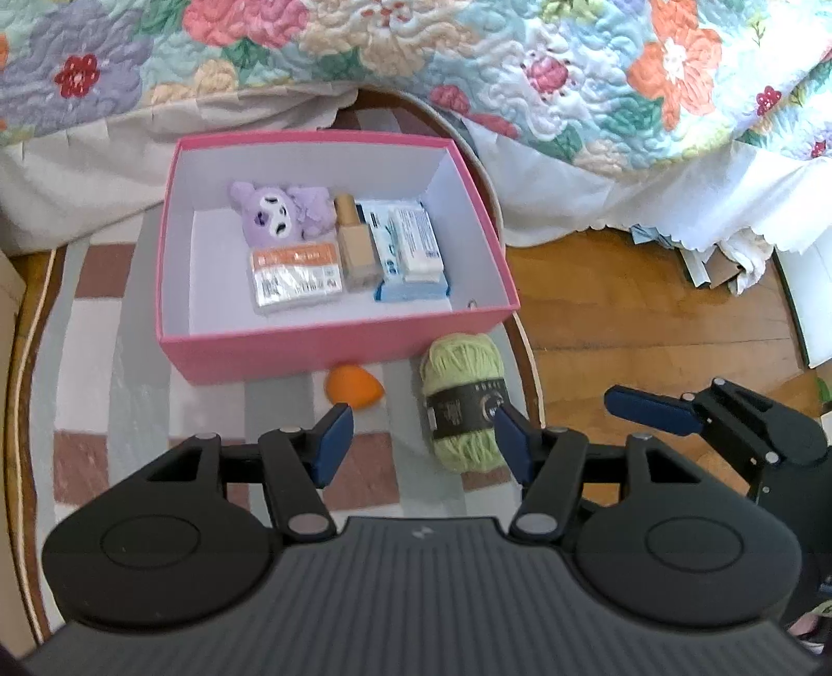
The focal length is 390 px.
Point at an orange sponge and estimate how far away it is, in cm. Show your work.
Pixel: (354, 390)
Opposite edges: (325, 379), (384, 395)
Size in the image = √((384 − 325)² + (395 − 379)²) = 61 px
Physical size ≈ 5.4 cm
Depth = focal length × physical size / size in the image = 390 × 5.4 / 61 = 34.5 cm
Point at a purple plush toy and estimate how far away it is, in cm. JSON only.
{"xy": [276, 213], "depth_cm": 35.1}
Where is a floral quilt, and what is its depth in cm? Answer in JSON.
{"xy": [468, 63], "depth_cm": 28.9}
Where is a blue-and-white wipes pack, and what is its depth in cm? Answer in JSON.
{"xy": [411, 250], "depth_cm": 38.7}
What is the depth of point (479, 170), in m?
0.406
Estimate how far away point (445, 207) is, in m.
0.408
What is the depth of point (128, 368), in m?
0.278
